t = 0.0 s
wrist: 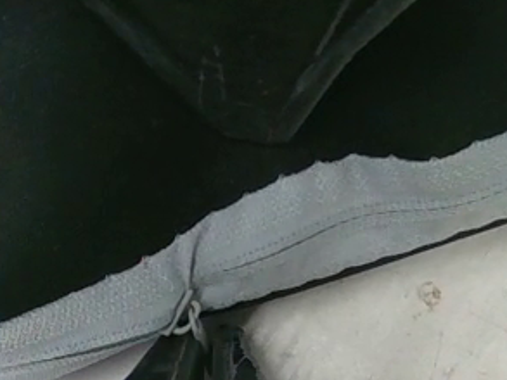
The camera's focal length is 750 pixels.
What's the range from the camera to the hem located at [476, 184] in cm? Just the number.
12.3

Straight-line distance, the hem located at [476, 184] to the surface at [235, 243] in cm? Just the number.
4.0

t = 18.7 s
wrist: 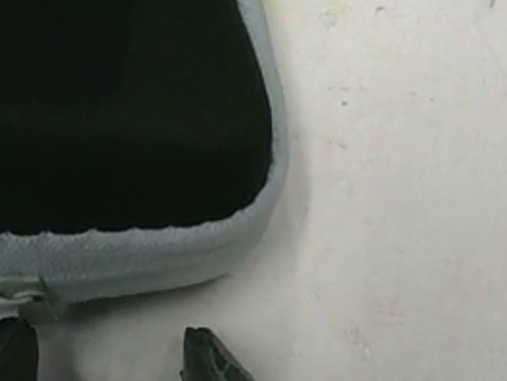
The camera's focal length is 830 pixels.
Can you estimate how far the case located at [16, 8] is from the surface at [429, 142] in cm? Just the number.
8.8

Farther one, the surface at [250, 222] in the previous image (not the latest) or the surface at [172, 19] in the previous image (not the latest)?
surface at [250, 222] in the previous image (not the latest)

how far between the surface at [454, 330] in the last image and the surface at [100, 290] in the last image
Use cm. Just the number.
6.6

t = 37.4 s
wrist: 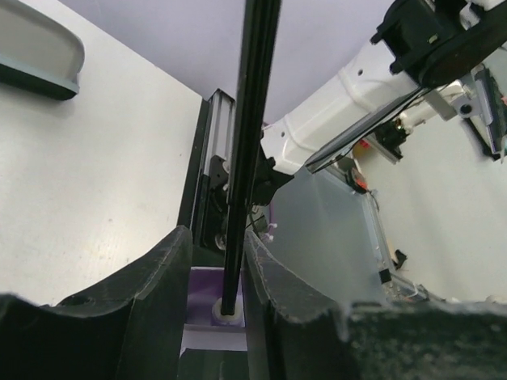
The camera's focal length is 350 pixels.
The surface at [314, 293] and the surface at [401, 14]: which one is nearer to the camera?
surface at [314, 293]

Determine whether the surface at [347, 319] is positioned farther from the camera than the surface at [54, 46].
No.

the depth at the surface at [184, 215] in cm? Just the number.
53.0

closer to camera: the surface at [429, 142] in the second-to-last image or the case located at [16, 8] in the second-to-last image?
case located at [16, 8] in the second-to-last image

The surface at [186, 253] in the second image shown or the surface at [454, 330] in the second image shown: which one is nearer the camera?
surface at [186, 253] in the second image shown

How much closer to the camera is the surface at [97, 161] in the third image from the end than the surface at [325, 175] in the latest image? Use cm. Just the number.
82.3

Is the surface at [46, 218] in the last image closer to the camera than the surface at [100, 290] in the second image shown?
No.

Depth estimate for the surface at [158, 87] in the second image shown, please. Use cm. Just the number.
11.9

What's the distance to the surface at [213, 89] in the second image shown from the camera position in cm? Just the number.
12.2

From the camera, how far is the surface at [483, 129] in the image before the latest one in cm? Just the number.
17.1

